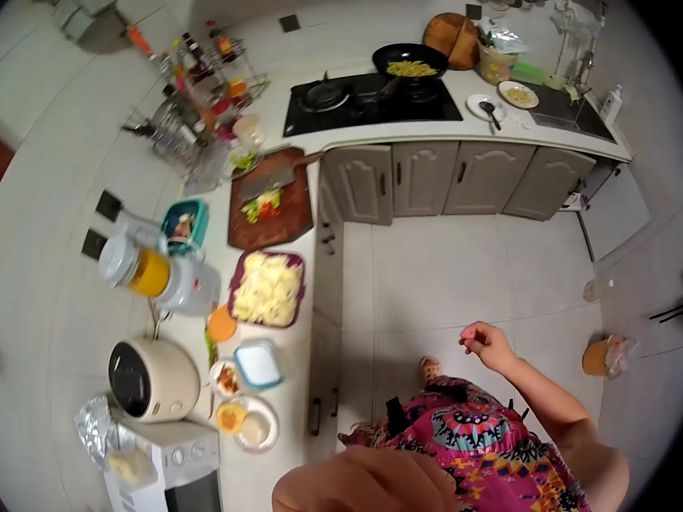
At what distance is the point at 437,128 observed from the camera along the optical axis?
34.24 inches

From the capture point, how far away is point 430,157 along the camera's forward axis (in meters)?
1.05

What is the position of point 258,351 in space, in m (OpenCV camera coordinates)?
(-0.198, 0.233, 0.587)

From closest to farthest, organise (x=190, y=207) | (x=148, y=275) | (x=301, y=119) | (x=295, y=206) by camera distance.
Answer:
(x=148, y=275) < (x=295, y=206) < (x=190, y=207) < (x=301, y=119)

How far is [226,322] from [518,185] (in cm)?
155.7

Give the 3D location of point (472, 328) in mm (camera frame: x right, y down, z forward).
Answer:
(241, 130, 424)

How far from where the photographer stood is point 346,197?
4.192 feet

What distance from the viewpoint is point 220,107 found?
904mm

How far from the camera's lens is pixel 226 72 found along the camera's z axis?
3.435ft

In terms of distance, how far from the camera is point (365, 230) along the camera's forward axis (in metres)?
1.54

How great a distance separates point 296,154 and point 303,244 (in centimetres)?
38.2

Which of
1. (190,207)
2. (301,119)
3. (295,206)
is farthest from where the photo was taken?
(301,119)

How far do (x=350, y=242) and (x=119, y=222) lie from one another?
3.881ft

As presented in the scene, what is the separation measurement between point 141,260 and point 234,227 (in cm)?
35.9

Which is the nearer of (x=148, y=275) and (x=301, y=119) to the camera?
(x=148, y=275)

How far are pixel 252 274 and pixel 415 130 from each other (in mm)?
766

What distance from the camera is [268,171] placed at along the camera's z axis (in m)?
0.89

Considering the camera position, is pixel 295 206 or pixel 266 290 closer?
pixel 266 290

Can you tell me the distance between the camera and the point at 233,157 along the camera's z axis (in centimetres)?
95.5

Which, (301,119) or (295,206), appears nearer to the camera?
(295,206)

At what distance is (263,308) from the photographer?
0.66 meters

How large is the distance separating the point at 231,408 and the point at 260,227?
1.798ft

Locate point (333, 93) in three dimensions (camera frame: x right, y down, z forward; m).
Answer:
(-0.023, -0.725, 1.012)
